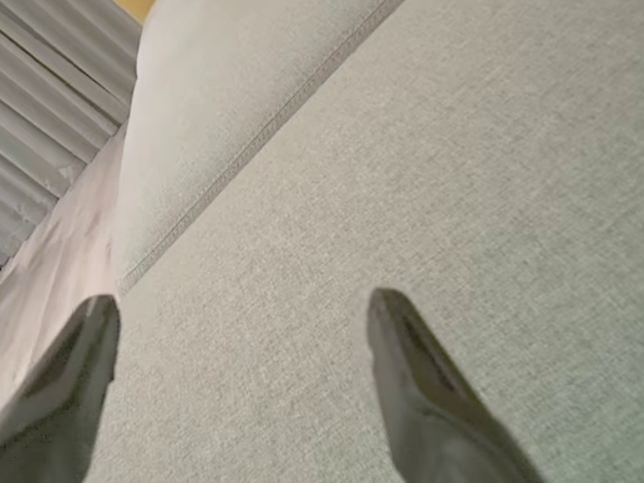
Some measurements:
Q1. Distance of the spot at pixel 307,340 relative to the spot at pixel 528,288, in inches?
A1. 3.6

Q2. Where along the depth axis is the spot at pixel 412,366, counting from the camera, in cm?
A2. 8.9

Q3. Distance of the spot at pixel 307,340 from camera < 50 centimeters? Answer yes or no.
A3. yes

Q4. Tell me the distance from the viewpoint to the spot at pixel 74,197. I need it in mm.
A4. 3437

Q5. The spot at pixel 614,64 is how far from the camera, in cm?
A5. 23.4

